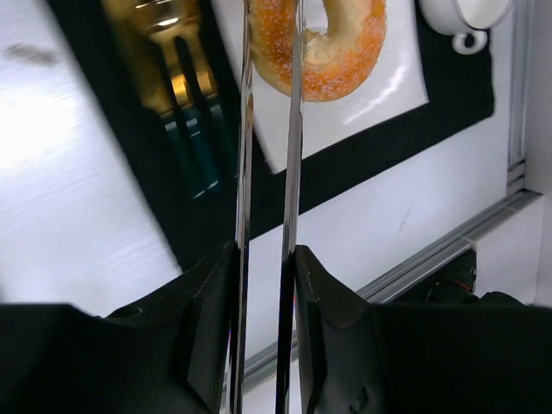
[request] Tell me the distance from the viewpoint to the bread at [335, 51].
(A) 0.53m
(B) 0.20m
(C) 0.32m
[reply] (B) 0.20m
[request] Does pixel [71, 28] appear closer to the camera than pixel [130, 155] in this picture?
(A) Yes
(B) No
[reply] (A) Yes
[request] Quick one: depth of pixel [22, 92]?
(A) 0.25m
(B) 0.45m
[reply] (A) 0.25m
[request] What's the front-to-back distance from pixel [355, 82] to pixel [169, 133], relative to the camera?
(A) 0.14m
(B) 0.09m
[reply] (B) 0.09m
[request] Please tell me the depth of pixel [509, 222] as seen from the camera.
(A) 1.28m
(B) 0.60m
[reply] (B) 0.60m
[request] How far from the camera would you say pixel [466, 86] is?
(A) 0.62m
(B) 0.44m
[reply] (B) 0.44m
[request] Calculate the distance from the bread at [335, 51] to pixel [22, 92].
(A) 0.42m
(B) 0.07m
(C) 0.23m
(D) 0.13m
[reply] (C) 0.23m
